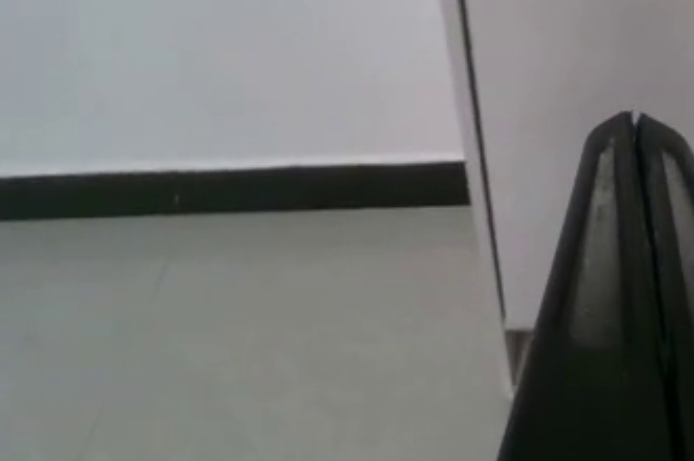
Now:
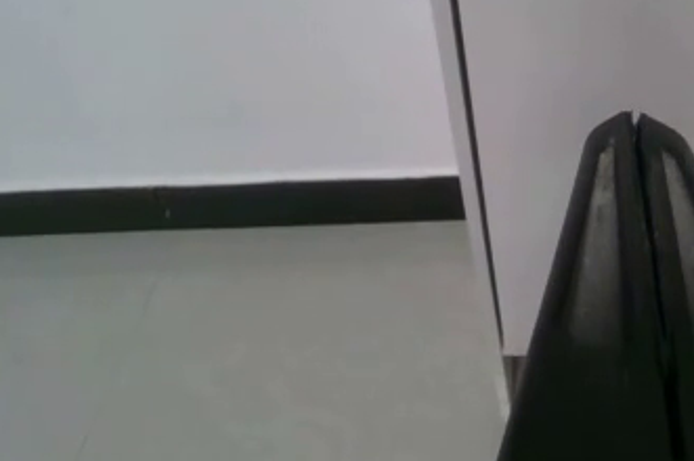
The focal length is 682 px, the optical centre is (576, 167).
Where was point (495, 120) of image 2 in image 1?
[500, 104]
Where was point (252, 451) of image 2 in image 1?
[263, 428]
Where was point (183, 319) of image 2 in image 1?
[194, 302]
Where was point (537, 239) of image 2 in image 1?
[540, 220]
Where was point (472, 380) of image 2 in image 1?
[476, 360]
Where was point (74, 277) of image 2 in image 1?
[87, 262]
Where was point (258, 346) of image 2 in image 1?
[268, 328]
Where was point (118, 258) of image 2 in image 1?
[129, 243]
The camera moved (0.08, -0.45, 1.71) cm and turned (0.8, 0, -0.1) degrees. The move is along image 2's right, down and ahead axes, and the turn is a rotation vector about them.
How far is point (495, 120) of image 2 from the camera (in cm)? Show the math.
Same point in image 1: (500, 104)
Lens distortion: small
Corrected for the turn = (500, 104) rotated by (-0.8, 0, 0.1) degrees = (500, 113)
Parallax in y = 113 − 120 = -7 px, too small to triangulate
Depth ≈ 34.7 cm
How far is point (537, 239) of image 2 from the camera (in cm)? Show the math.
Same point in image 1: (540, 220)
Lens distortion: small
Corrected for the turn = (540, 220) rotated by (-0.8, 0, 0.1) degrees = (540, 230)
Parallax in y = 230 − 239 = -9 px, too small to triangulate
Depth ≈ 41.5 cm
